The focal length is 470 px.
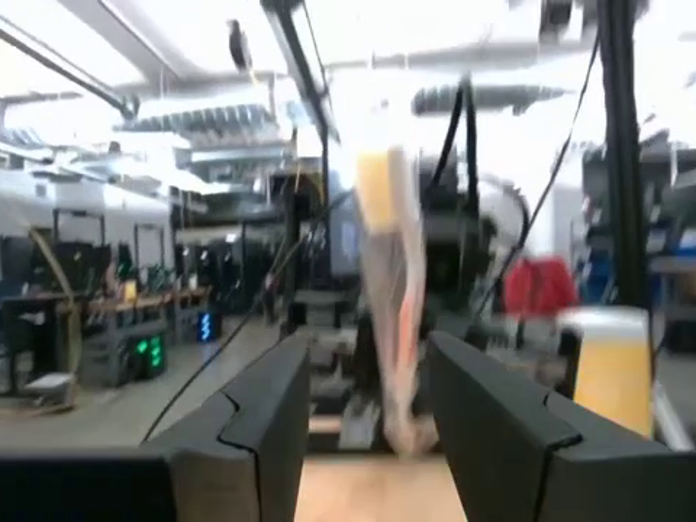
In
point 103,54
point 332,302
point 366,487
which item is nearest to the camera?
point 332,302

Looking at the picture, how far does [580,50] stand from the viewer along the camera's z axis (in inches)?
167.29

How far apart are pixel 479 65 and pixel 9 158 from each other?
503.4 centimetres

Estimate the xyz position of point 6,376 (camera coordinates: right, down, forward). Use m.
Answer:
(-3.254, 1.098, 4.236)

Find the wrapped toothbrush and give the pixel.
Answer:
(390,290)

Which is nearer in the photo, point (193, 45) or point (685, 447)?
point (685, 447)

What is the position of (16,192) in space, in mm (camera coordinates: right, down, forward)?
(-3826, -797, 5170)

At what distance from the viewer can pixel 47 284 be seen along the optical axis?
4613 mm

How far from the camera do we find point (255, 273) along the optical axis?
19.815 feet

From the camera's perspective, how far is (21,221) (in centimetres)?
519.5

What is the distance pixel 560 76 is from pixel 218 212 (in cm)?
410.2

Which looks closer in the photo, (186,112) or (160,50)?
(160,50)

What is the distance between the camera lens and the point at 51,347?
459.1 centimetres

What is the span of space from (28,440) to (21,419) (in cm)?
65.8

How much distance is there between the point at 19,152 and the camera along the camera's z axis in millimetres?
4856

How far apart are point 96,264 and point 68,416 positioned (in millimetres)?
1868

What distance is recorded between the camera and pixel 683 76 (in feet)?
14.105

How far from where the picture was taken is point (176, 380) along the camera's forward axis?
4913 millimetres
